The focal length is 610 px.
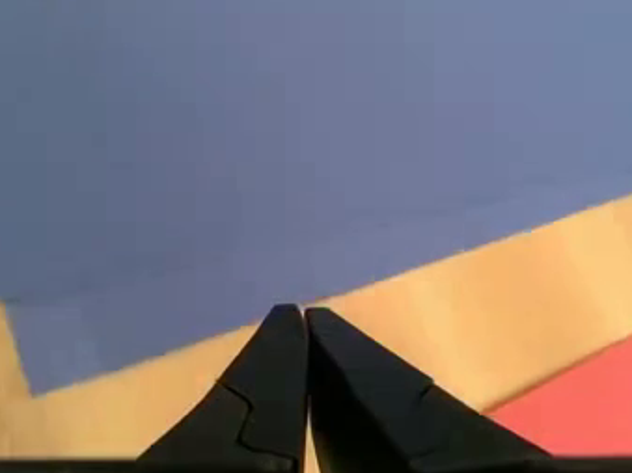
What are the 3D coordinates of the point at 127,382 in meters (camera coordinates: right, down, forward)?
(-0.046, 0.036, 0.145)

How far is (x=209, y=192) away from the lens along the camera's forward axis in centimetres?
15.5

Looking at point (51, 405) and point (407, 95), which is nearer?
point (51, 405)

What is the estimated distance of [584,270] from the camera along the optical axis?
17.4 cm

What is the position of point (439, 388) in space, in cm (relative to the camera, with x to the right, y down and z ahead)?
(1.5, 1.8, 7.5)

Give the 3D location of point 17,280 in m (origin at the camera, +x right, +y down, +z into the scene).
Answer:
(-0.073, 0.011, 0.142)

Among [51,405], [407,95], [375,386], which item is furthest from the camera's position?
[407,95]

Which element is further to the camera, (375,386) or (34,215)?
(34,215)

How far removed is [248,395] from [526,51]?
0.147 metres

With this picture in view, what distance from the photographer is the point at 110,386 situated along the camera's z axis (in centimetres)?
14.4

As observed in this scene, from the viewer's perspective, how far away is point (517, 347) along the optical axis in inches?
6.57

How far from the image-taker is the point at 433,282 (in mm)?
165

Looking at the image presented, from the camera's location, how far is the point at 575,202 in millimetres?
176

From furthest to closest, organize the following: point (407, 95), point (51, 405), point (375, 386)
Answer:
1. point (407, 95)
2. point (51, 405)
3. point (375, 386)

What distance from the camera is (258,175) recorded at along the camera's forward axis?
158 millimetres

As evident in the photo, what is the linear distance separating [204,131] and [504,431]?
114 mm

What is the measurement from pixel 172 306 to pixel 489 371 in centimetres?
8.4

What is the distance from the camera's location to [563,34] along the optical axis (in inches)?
7.17

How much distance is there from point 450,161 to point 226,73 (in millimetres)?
65

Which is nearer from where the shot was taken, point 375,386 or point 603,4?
point 375,386

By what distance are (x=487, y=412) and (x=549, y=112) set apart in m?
0.085

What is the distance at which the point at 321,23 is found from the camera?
0.167m

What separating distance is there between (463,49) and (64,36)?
110 mm
